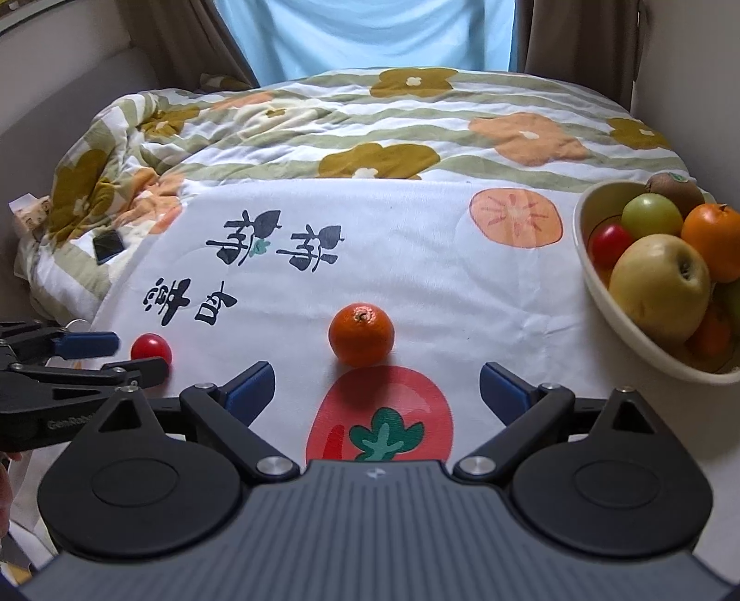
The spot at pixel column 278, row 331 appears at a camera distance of 8.7 inches.
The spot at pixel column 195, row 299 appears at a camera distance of 9.7 inches.
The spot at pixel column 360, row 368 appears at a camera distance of 7.8 inches.
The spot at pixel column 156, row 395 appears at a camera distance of 7.6 inches.
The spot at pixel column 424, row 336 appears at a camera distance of 8.1 inches.
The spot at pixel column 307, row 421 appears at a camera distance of 7.1 inches.
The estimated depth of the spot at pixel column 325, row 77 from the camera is 41.8 inches.
